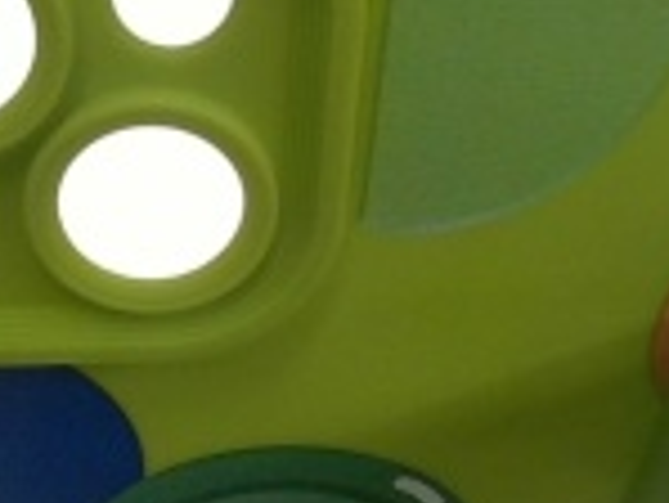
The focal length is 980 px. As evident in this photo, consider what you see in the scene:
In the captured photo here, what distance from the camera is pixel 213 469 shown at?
0.08 meters

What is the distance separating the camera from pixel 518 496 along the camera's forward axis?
0.09 m

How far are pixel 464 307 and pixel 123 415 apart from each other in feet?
0.09

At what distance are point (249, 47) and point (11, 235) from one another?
0.02 metres

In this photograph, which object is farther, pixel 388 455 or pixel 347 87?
pixel 388 455

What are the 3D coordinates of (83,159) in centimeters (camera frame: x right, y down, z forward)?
(-1.7, -0.6, 6.5)

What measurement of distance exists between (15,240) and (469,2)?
35 millimetres

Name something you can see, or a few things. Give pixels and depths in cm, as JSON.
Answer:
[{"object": "phone case", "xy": [330, 262], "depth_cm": 7.2}]

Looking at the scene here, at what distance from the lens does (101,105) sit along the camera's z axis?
0.209ft

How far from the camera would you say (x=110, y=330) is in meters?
0.07

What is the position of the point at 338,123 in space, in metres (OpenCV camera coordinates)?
(0.000, -0.009, 0.067)

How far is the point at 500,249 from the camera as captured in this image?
0.251 feet

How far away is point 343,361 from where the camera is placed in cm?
7.9

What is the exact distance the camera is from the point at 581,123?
2.84 inches

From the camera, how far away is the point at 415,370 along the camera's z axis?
8.1 centimetres
